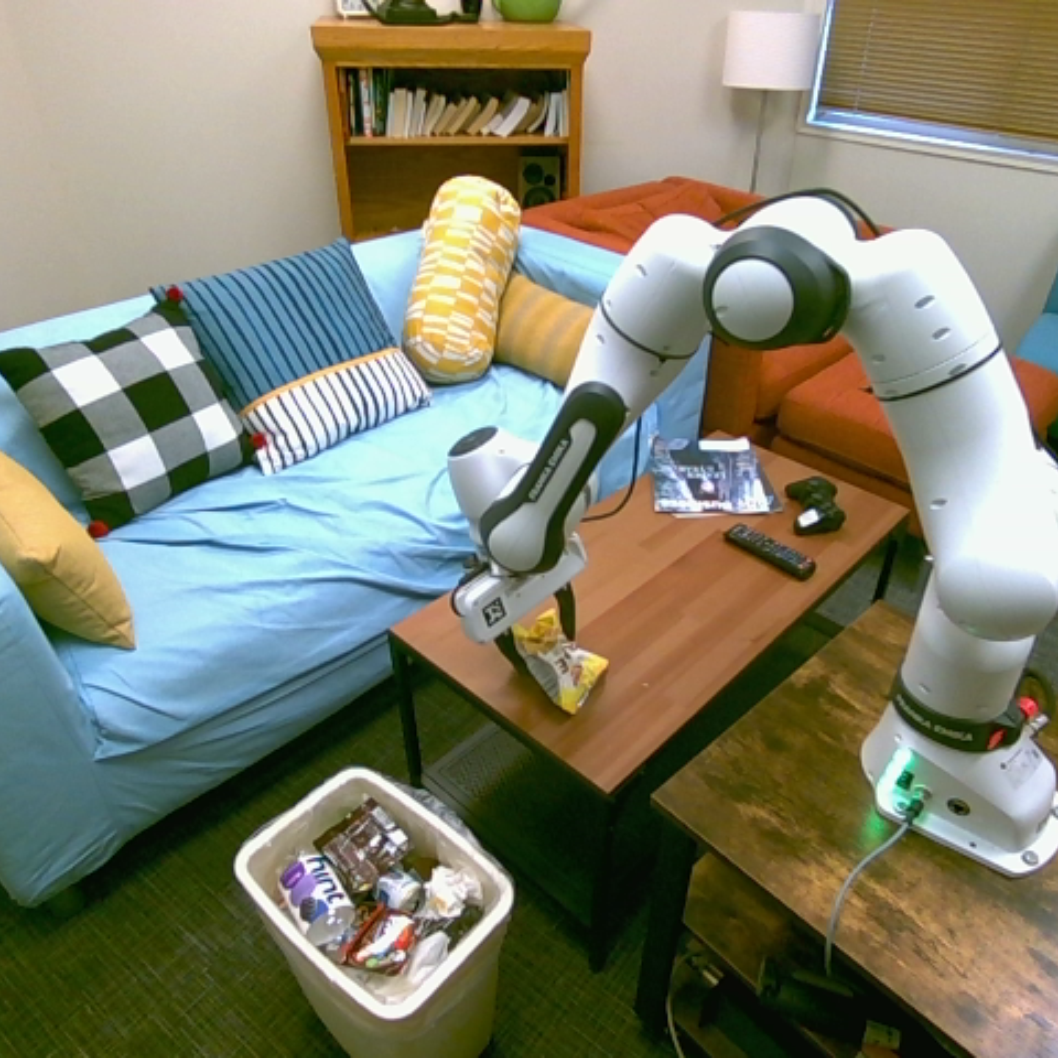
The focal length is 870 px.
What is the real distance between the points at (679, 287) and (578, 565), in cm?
48.5
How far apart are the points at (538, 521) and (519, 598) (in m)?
0.23
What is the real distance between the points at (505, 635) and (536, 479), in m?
0.31
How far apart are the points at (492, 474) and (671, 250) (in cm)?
35.7
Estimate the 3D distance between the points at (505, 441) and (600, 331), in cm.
21.9
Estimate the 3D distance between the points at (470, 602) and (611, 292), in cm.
43.4
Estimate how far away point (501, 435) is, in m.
1.04
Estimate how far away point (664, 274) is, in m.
0.81
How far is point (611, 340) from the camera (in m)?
0.86
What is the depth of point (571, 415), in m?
0.88
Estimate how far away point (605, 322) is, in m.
0.86
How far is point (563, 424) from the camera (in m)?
0.88
